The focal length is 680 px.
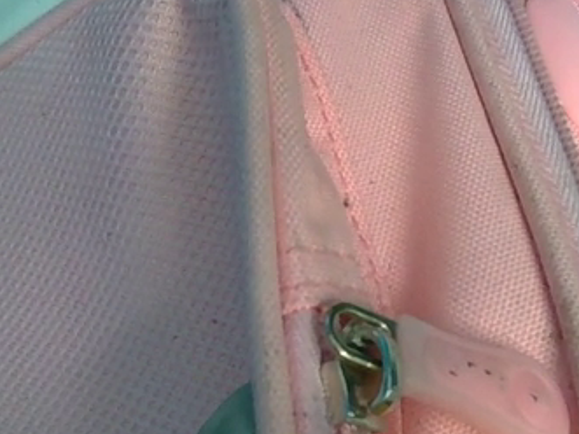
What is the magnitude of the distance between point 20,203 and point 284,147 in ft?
0.192

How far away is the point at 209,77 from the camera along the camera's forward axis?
112mm

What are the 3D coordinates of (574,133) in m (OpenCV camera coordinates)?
(0.050, -0.014, 0.122)

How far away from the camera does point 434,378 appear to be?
94 mm

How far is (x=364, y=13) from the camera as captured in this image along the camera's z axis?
0.428 feet

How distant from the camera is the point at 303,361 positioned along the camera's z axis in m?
0.079

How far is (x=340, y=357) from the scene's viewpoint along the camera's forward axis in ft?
0.268

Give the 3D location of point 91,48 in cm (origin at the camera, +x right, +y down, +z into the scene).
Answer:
(-3.6, -3.0, 12.5)

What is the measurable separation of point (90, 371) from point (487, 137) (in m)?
0.079

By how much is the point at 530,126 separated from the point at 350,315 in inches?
2.10

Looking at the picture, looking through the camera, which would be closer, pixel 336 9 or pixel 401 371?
pixel 401 371

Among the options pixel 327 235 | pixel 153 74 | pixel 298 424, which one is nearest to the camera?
pixel 298 424

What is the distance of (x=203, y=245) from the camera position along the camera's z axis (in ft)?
0.356

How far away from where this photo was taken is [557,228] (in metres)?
0.110

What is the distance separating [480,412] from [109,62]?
0.277 ft

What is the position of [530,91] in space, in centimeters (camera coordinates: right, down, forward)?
(4.2, -2.2, 12.2)

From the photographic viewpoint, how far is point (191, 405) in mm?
105

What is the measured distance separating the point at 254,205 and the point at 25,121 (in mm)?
63

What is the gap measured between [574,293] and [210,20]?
7.2cm

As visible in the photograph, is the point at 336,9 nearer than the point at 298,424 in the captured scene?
No

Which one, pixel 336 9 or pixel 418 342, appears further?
pixel 336 9

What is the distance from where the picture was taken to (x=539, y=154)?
116 millimetres

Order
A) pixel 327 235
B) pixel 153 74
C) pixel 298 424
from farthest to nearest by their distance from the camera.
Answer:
pixel 153 74
pixel 327 235
pixel 298 424
